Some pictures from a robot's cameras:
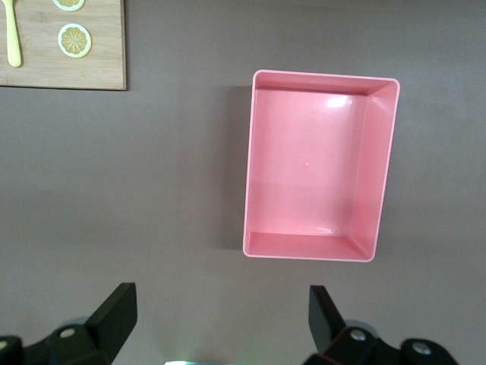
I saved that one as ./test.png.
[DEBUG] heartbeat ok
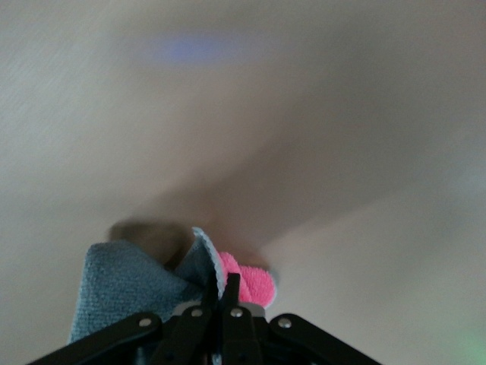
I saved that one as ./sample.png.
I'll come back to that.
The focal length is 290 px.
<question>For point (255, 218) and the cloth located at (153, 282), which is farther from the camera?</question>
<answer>Point (255, 218)</answer>
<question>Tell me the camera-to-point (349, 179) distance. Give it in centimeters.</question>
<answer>18.2cm</answer>
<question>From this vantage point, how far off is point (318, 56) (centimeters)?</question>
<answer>14.8cm</answer>
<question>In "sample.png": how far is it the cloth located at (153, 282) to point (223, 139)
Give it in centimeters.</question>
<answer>8.1cm</answer>
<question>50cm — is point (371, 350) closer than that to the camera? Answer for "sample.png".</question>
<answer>Yes</answer>
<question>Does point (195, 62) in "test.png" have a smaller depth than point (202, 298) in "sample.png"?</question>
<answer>No</answer>
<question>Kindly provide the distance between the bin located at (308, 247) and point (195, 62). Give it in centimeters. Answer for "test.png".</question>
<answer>41.3cm</answer>
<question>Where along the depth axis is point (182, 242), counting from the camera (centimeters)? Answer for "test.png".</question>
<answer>62.7cm</answer>
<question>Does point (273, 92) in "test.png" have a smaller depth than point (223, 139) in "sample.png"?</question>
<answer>No</answer>
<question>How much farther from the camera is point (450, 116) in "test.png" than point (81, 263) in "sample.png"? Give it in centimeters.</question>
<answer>40.6cm</answer>
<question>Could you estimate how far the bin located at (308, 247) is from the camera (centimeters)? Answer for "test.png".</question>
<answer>56.6cm</answer>
